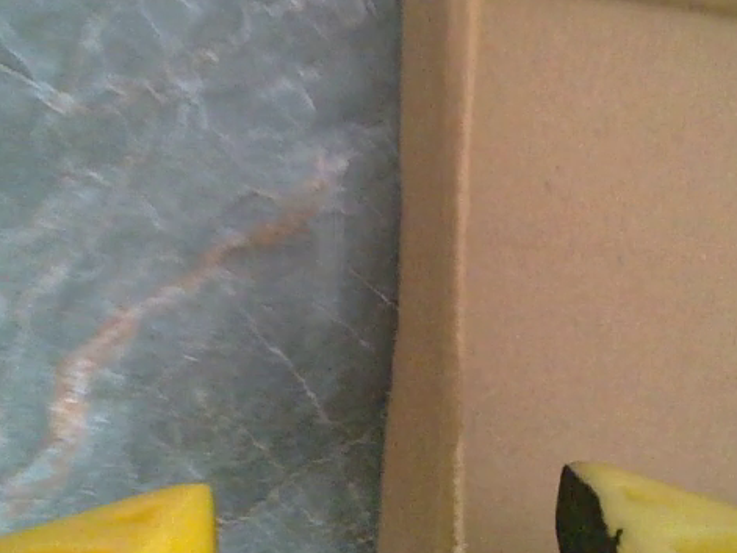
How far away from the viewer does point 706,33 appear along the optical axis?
160mm

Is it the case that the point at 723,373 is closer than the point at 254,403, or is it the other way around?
the point at 254,403

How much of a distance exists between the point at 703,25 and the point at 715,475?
0.121 metres

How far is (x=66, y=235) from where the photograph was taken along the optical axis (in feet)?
0.438

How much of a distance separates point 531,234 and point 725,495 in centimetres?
9.2

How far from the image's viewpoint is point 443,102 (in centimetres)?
9.6

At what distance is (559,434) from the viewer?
0.516 ft

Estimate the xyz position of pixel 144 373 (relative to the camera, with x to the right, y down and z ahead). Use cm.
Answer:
(-5.0, 2.2, 13.8)

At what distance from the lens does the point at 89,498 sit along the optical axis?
137 mm

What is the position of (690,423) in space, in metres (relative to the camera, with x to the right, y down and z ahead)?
(0.087, 0.040, 0.165)

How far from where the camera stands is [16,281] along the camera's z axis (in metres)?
0.132

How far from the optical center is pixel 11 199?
0.131 metres

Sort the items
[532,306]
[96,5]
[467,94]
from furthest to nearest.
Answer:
[532,306], [96,5], [467,94]

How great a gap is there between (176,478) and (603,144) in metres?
0.132

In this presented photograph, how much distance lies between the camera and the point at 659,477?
163mm

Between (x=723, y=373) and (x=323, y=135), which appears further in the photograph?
(x=723, y=373)

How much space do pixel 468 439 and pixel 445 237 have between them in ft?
0.238
